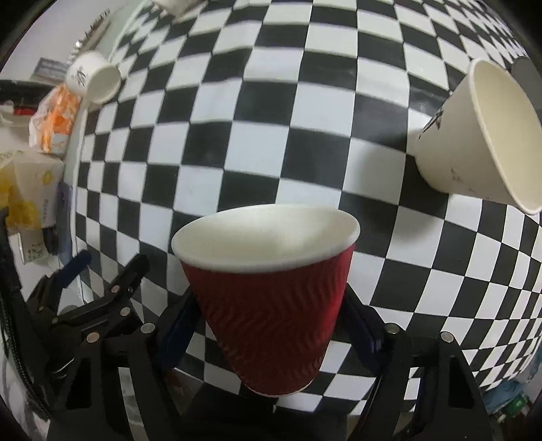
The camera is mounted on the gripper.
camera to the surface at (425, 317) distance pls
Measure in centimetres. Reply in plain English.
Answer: Around 13.2 cm.
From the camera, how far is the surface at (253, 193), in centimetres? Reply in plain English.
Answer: It's about 15.4 cm away.
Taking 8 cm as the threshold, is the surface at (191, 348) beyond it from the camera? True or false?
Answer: true
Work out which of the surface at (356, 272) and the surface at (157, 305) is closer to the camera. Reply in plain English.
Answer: Should be the surface at (356, 272).
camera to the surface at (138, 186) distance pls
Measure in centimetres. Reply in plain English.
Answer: The surface at (138, 186) sits about 18.1 cm away.
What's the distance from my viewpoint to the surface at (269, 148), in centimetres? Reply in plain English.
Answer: The surface at (269, 148) sits about 14.6 cm away.
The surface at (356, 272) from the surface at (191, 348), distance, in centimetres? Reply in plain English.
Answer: ~18.8 cm
